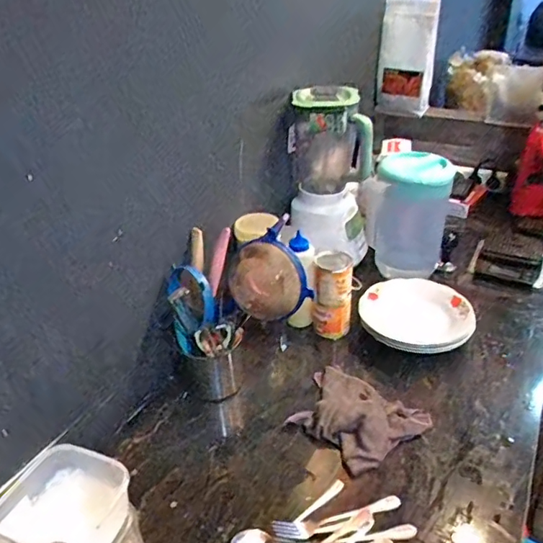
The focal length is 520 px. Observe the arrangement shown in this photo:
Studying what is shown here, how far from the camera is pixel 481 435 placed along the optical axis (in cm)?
82.1

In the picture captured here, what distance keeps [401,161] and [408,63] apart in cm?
47.1

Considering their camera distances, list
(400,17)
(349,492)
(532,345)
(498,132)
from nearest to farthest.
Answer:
(349,492)
(532,345)
(400,17)
(498,132)

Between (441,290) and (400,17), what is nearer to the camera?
(441,290)

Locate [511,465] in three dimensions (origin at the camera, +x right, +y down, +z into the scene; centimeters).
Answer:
(35.8, 28.9, 77.8)

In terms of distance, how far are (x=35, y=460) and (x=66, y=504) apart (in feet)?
0.254

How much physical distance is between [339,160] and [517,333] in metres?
0.517

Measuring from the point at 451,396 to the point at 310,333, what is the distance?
0.926ft

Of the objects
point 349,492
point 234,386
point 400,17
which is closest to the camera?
point 349,492

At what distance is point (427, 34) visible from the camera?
4.458 ft

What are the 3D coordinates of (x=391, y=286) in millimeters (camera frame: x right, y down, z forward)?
(250, 31, 1088)

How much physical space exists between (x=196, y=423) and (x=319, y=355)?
262mm

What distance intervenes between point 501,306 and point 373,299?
1.038ft

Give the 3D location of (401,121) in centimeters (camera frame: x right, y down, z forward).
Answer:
(40.7, -47.0, 163.4)

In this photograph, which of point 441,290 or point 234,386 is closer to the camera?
point 234,386

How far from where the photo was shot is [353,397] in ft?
2.920

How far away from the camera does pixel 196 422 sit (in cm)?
90.2

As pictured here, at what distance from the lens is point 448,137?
5.362 feet

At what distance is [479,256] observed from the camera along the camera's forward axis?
50.09 inches

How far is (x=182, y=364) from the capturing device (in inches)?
35.94

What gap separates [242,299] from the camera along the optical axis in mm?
830

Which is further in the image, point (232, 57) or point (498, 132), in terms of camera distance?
point (498, 132)

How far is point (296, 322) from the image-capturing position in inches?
40.88
